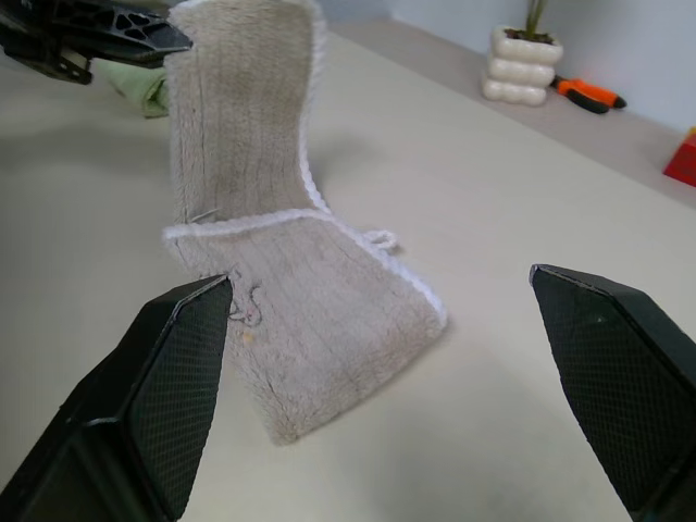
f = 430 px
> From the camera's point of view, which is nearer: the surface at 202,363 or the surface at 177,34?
The surface at 202,363.
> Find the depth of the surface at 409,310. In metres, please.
0.28 meters.
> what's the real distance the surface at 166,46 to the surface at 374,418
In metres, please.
0.23 meters.
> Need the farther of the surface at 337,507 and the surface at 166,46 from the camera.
The surface at 166,46.
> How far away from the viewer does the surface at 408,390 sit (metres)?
0.24 meters.
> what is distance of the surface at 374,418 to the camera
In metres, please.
0.22 meters.
